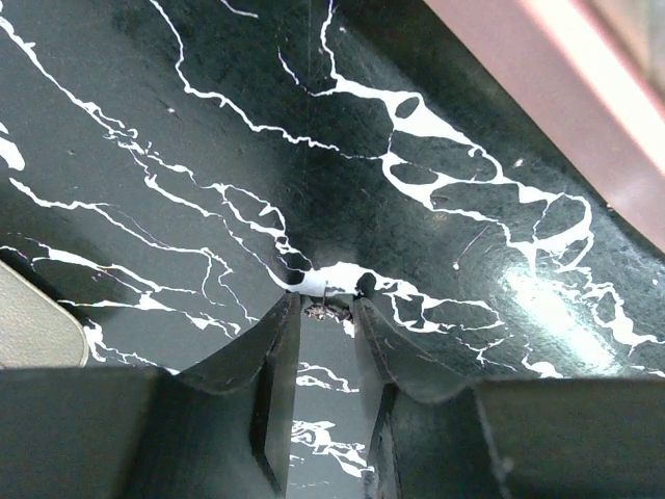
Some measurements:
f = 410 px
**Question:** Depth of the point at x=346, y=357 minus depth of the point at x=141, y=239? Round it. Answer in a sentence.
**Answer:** With the point at x=141, y=239 set to zero depth, the point at x=346, y=357 sits at 3 cm.

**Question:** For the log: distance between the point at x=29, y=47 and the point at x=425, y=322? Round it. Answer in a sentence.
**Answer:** The point at x=29, y=47 and the point at x=425, y=322 sit about 15 cm from each other.

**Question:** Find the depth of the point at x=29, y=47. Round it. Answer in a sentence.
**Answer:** The photo places the point at x=29, y=47 at a depth of 11 cm.

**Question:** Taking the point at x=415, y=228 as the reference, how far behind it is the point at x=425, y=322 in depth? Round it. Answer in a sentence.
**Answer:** Depth-wise, the point at x=425, y=322 exceeds the point at x=415, y=228 by 2 cm.

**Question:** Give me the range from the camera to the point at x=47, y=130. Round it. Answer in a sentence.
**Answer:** The photo places the point at x=47, y=130 at a depth of 12 cm.

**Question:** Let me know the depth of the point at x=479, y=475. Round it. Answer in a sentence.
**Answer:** From where the picture was taken, the point at x=479, y=475 is about 4 cm away.

